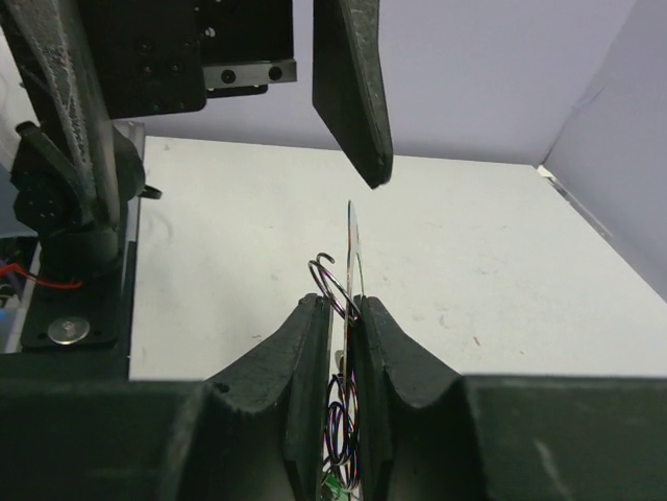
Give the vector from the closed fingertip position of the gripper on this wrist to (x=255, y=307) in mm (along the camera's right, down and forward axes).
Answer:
(-80, 39, 308)

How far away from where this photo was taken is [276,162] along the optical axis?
0.68 m

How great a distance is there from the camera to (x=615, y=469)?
0.03m

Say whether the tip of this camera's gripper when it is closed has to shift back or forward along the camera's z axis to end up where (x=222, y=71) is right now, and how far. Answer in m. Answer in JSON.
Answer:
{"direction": "forward", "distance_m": 0.038}

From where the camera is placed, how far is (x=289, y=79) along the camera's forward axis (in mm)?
198

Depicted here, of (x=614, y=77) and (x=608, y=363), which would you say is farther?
(x=614, y=77)

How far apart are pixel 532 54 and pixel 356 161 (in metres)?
0.72

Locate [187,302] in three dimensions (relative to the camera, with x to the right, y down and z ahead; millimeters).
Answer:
(-141, 50, 444)

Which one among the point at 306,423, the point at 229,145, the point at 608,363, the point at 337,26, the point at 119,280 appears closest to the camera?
the point at 306,423

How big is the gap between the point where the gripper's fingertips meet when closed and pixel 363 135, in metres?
0.06

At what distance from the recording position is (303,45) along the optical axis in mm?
627

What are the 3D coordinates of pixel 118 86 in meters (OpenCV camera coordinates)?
(-0.081, -0.062, 0.172)

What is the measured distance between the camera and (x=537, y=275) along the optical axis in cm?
61.1

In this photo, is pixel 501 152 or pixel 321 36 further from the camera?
pixel 501 152

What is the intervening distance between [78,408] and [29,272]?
44.7 cm

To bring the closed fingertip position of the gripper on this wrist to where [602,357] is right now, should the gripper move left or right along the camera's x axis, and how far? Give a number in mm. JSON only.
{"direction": "right", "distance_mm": 314}

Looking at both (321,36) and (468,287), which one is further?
(468,287)

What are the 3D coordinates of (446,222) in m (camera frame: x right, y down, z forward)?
(0.165, -0.040, 0.656)

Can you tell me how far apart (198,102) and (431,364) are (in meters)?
0.15

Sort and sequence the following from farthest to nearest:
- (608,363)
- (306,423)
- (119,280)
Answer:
(608,363) > (119,280) > (306,423)

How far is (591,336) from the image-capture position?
540mm

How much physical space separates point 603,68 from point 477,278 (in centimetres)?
49.9

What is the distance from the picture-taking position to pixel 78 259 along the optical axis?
0.41 meters

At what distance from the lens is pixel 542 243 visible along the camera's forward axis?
67.4cm

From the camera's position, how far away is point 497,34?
692 millimetres

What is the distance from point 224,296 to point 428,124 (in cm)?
49.7
